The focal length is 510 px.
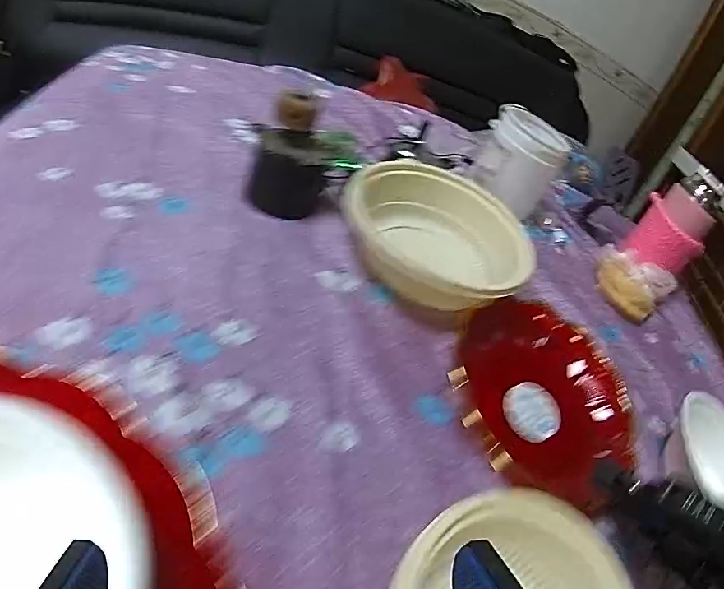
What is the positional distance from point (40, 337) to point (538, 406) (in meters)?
0.329

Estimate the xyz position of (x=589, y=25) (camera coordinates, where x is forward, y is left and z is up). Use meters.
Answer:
(1.527, -0.847, 1.013)

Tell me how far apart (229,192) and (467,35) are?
1300 millimetres

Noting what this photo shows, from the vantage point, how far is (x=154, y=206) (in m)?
0.347

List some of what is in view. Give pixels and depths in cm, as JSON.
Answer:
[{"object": "cream bowl", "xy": [571, 565], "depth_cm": 22.5}, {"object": "white bowl", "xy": [715, 449], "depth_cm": 37.9}, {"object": "white jar", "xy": [521, 157], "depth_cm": 50.8}, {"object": "purple tablecloth", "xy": [136, 264], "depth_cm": 29.8}, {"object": "pink cup", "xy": [670, 235], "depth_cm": 53.1}, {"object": "black sofa", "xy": [161, 19], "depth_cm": 119.0}]

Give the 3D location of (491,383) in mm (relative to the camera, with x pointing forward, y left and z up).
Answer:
(337, -89, -58)

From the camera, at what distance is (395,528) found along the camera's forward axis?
238mm

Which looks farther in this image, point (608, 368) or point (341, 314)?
point (608, 368)

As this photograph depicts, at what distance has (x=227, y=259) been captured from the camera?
333mm

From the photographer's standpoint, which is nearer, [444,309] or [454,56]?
[444,309]

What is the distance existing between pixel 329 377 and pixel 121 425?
141 millimetres

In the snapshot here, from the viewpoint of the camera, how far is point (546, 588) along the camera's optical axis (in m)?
0.230

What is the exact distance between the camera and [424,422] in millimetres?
296

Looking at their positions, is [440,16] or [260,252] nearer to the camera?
[260,252]

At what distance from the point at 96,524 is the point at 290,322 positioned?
18.5 centimetres

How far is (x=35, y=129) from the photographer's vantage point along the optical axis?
36.8cm

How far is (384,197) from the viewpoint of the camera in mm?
402

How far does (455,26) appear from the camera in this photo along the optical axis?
54.01 inches
